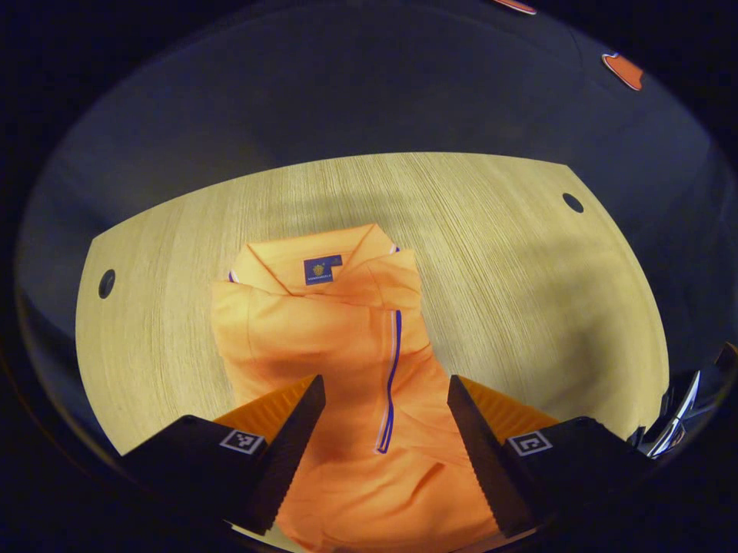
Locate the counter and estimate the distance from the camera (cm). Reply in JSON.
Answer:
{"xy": [509, 253], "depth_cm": 27.6}

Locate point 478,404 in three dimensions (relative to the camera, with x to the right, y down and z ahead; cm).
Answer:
(5.6, 7.5, 10.2)

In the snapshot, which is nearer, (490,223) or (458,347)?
(458,347)

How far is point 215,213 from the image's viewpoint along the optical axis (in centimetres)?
30.8

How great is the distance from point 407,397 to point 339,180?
31.8 centimetres

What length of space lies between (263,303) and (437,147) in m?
0.361

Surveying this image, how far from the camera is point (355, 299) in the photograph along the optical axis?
0.229 metres

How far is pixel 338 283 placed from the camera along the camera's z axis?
23.7 cm

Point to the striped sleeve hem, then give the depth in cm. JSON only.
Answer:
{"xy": [391, 376], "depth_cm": 20.2}

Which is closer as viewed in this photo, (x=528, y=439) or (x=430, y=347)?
(x=528, y=439)

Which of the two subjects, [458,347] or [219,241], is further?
[219,241]

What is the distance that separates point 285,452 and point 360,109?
0.368 m

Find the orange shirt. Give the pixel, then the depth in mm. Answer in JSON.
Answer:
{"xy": [326, 338], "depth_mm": 210}

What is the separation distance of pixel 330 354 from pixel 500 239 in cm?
25.9

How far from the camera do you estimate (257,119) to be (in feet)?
0.768

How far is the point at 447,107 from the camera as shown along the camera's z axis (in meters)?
0.254

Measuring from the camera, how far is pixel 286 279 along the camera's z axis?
0.805ft

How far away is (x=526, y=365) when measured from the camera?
8.33 inches

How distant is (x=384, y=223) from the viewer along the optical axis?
291 mm

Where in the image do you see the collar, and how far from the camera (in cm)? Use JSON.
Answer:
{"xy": [313, 265], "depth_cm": 25.3}

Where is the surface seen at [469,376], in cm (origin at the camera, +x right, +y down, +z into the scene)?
(9.8, 11.3, 21.0)
